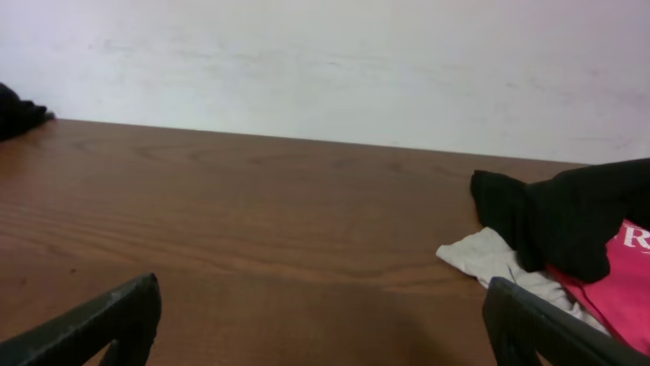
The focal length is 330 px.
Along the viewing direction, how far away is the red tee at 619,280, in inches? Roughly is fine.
That's 11 in.
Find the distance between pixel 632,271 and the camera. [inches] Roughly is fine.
Pixel 632,271 sits about 11 in away.
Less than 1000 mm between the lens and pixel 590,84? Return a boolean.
true
